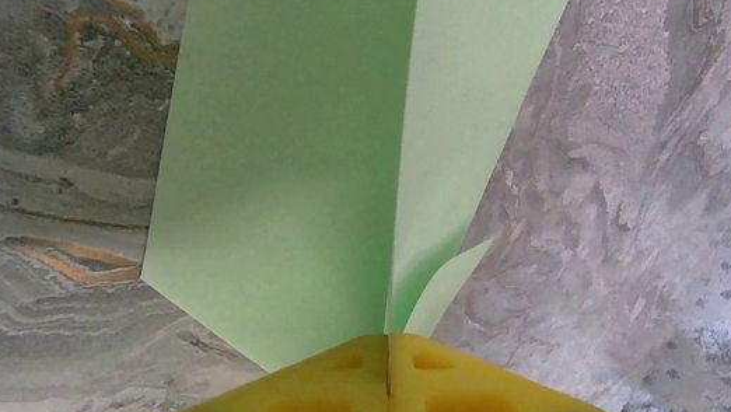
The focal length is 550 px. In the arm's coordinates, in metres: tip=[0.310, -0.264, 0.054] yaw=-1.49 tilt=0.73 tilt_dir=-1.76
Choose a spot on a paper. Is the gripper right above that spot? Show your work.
Paper: pixel (325, 167)
Spot straight below the gripper: (276, 252)
Gap right in the image ~ 0.013 m
Gap up in the image ~ 0.016 m
Image right, in the arm's axes = (cos(yaw), sin(yaw)) = (cos(-1.49), sin(-1.49)) = (0.081, -0.997)
Image up, in the arm's axes = (-sin(yaw), cos(yaw)) = (0.997, 0.081)
Move = gap right * image right + gap up * image up = 0.013 * (0.081, -0.997) + 0.016 * (0.997, 0.081) = (0.017, -0.012) m
Goal = tip + move = (0.310, -0.264) + (0.017, -0.012) = (0.327, -0.276) m
Distance to move = sqrt(0.017**2 + (-0.012)**2) = 0.021 m
Lined up (within 0.02 m)? 0.021 >= 0.02, so no
